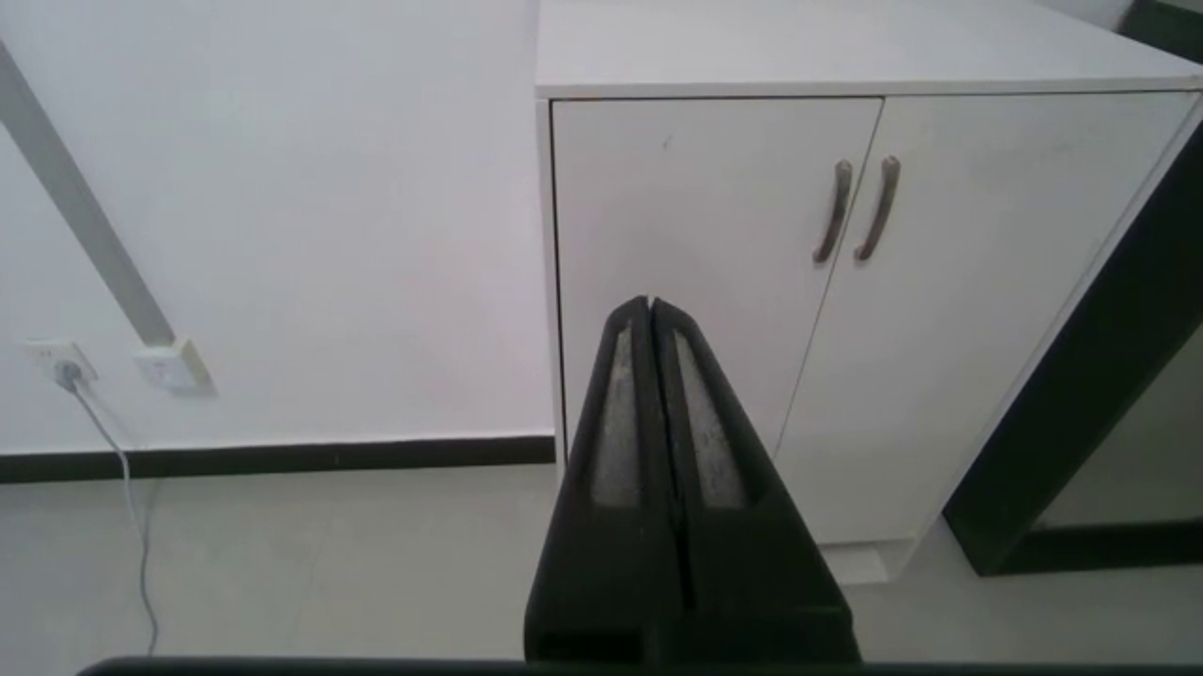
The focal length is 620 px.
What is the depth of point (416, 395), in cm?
84.7
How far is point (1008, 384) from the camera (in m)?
0.558
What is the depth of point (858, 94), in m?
0.372
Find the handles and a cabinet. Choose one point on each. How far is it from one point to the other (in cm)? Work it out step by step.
Handles: pixel (882, 215), depth ≈ 42.5 cm
Cabinet: pixel (715, 245), depth ≈ 43.2 cm
Offset across the image ≈ 11.7 cm
Depth offset = 43.2 - 42.5 = 0.7 cm
Distance = √(offset across the image² + depth offset²) = √(11.7² + 0.7²) = 11.7 cm
